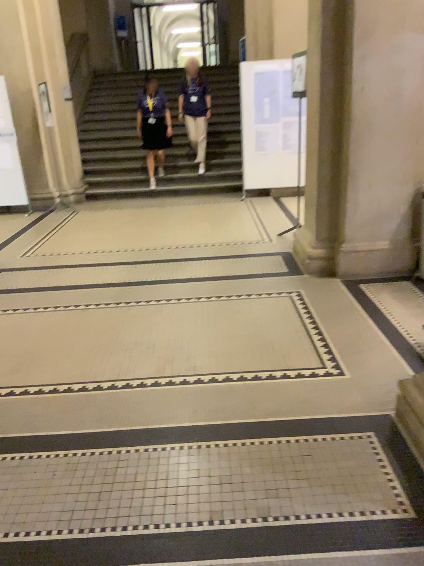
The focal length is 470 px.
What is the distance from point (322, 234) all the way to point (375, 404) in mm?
1977

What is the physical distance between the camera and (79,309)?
3668 mm

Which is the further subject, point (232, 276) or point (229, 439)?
point (232, 276)

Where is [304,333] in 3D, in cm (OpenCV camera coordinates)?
(61, 37, 307)

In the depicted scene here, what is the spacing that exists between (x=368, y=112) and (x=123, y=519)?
317cm

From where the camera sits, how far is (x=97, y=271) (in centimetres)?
448

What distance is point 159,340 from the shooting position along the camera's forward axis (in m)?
3.10

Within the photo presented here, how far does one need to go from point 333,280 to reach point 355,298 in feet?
1.30

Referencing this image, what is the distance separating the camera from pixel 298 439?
2.12 metres

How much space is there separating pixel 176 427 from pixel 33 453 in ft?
2.16

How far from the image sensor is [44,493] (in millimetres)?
1898

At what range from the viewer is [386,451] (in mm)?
2010

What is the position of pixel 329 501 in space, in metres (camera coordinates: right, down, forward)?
(0.45, 0.85, 1.78)

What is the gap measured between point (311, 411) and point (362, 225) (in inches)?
79.0

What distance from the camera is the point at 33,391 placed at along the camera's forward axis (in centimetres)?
259

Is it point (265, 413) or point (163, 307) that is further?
point (163, 307)

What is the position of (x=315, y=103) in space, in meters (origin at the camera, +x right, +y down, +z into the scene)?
(0.84, -1.38, 3.78)

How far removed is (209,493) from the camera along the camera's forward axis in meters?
1.85

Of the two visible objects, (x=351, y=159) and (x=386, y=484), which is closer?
(x=386, y=484)

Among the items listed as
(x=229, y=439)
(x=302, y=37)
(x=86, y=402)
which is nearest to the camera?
(x=229, y=439)

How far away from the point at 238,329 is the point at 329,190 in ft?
5.01

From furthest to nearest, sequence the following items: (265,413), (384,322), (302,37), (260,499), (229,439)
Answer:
(302,37), (384,322), (265,413), (229,439), (260,499)

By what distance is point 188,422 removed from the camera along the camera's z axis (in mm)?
2285
